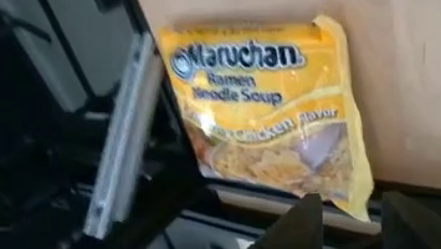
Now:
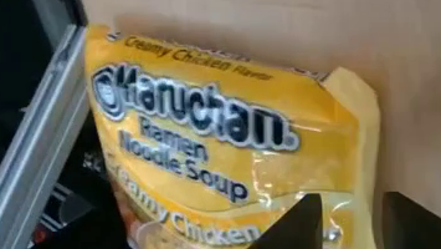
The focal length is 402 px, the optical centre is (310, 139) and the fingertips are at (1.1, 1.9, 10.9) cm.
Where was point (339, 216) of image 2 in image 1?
[335, 100]
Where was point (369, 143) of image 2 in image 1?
[343, 51]
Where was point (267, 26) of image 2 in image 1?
[275, 1]
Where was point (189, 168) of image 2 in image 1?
[244, 94]
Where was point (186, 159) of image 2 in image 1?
[241, 89]
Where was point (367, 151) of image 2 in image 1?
[343, 56]
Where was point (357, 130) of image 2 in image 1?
[335, 45]
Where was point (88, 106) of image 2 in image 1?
[166, 81]
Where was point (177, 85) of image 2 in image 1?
[229, 46]
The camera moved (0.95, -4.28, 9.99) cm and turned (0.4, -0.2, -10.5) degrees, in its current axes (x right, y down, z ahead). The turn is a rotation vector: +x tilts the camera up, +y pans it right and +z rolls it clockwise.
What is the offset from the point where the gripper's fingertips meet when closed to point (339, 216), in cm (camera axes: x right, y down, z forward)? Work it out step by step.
Match in image 1: (335, 100)
Lens distortion: small
Without the rotation = (335, 100) rotated by (-0.4, 0.2, 10.5) degrees = (343, 108)
Shift in y = 108 - 216 = -108 px
Pixels from centre = 108 - 139 = -31 px
Depth = (focal length * move down - pixels from centre * move ahead) / shift = (402 * (-4.28) - (-31) * 9.99) / (-108) = (-1720.56 - (-309.69)) / (-108) = -1410.87 / (-108) = 13.1 cm
Right of the camera = (x - centre x) * depth / focal length = (339 - 310) * 13.1 / 402 = 0.9 cm
Down from the camera = (y - centre y) * depth / focal length = (216 - 139) * 13.1 / 402 = 2.5 cm
From the fingertips = (right, down, depth) - fingertips = (0.9, 2.5, 13.1) - (1.1, 1.9, 10.9) = (-0.2, 0.6, 2.2) cm
Would closing now pinch that exact spot? no
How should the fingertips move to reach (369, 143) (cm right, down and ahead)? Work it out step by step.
Match in image 1: (343, 51)
Lens distortion: small
Without the rotation = (343, 51) rotated by (-0.4, 0.2, 10.5) degrees = (360, 61)
Shift in y = 61 - 143 = -82 px
Pixels from centre = 61 - 139 = -78 px
Depth = (focal length * move down - pixels from centre * move ahead) / shift = (402 * (-4.28) - (-78) * 9.99) / (-82) = (-1720.56 - (-779.22)) / (-82) = -941.34 / (-82) = 11.5 cm
Right of the camera = (x - centre x) * depth / focal length = (369 - 310) * 11.5 / 402 = 1.7 cm
Down from the camera = (y - centre y) * depth / focal length = (143 - 139) * 11.5 / 402 = 0.1 cm
From the fingertips = (right, down, depth) - fingertips = (1.7, 0.1, 11.5) - (1.1, 1.9, 10.9) = (0.6, -1.8, 0.6) cm
Would closing now pinch that exact spot? maybe
